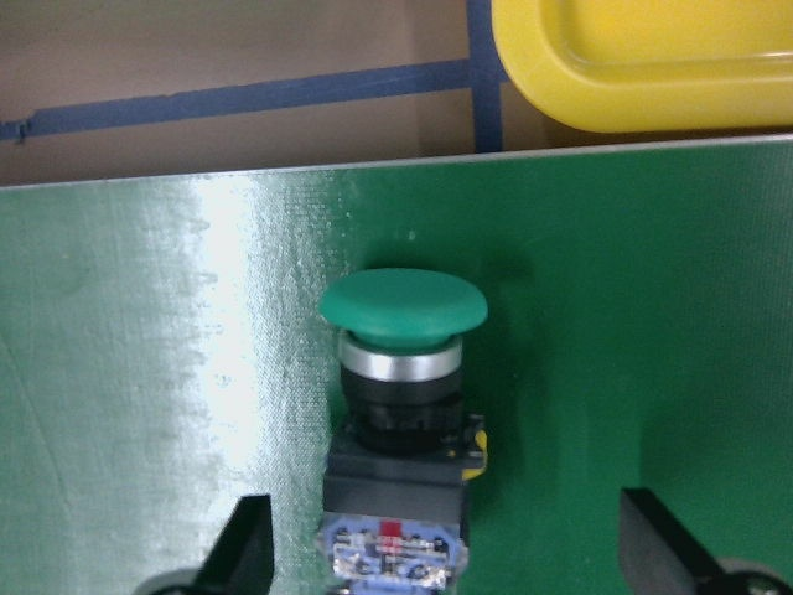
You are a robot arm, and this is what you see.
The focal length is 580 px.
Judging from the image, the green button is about 4 cm long.
